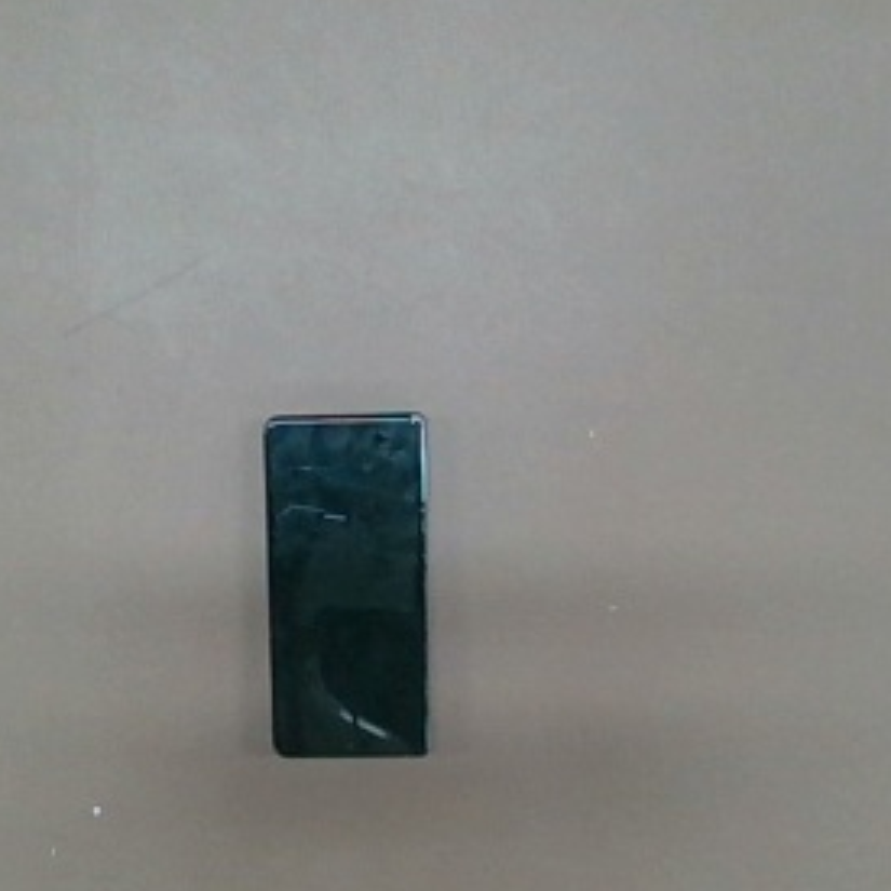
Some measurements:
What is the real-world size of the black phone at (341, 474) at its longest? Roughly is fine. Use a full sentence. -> A ruler laid along the black phone at (341, 474) would read about 16 cm.
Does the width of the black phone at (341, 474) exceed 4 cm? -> Yep.
